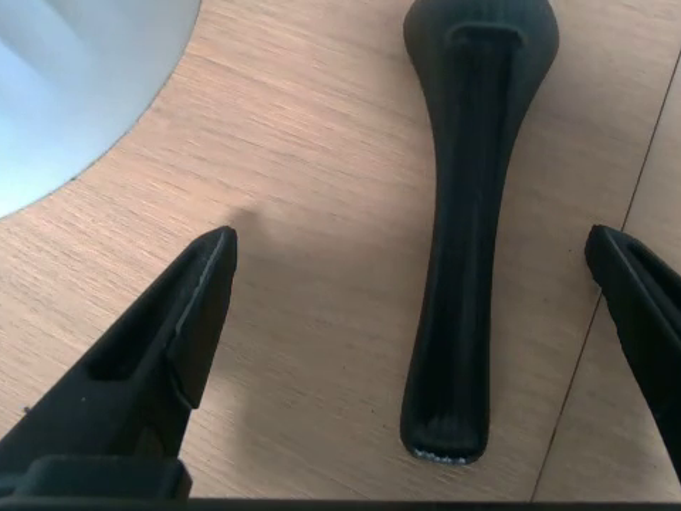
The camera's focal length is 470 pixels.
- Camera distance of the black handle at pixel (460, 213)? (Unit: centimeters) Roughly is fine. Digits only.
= 11
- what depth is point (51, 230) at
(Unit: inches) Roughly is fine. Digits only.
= 6
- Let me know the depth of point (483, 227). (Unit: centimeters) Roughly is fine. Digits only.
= 11
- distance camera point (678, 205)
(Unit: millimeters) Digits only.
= 125
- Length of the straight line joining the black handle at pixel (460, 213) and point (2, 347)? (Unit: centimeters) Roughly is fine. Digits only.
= 13
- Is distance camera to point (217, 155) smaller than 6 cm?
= no
